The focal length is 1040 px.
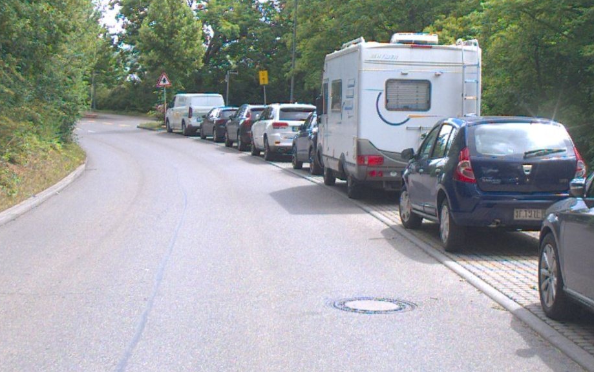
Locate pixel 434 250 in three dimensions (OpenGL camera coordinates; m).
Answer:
(1.62, -0.72, -12.29)

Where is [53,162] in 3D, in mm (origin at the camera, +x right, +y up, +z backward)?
(-6120, 559, -26438)

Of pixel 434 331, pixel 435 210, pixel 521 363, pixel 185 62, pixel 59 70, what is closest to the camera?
pixel 521 363

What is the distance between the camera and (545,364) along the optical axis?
266 inches

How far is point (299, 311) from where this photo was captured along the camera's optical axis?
8.50 metres

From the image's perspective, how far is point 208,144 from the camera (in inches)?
1756

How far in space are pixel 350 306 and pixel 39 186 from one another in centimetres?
1370

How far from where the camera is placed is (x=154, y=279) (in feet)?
33.7

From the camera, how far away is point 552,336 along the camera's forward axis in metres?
7.50

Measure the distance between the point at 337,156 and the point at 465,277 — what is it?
1054cm

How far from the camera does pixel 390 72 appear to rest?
59.3ft

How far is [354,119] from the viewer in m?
18.9

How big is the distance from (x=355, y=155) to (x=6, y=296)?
9.97 m

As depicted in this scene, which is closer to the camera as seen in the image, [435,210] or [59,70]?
[435,210]

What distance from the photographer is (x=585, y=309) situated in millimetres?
7977

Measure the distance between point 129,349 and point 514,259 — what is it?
5.64 m

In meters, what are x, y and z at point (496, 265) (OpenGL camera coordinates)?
(2.09, -0.79, -10.92)

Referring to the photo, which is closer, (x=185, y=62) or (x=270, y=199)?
(x=270, y=199)

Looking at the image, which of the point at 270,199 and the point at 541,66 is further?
the point at 541,66

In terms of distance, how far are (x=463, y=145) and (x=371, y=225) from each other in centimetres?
365

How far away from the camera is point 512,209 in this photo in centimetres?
1180

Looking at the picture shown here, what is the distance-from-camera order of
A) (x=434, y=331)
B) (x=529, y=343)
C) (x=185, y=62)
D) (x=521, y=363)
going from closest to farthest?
(x=521, y=363)
(x=529, y=343)
(x=434, y=331)
(x=185, y=62)

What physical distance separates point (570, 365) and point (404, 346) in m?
1.15
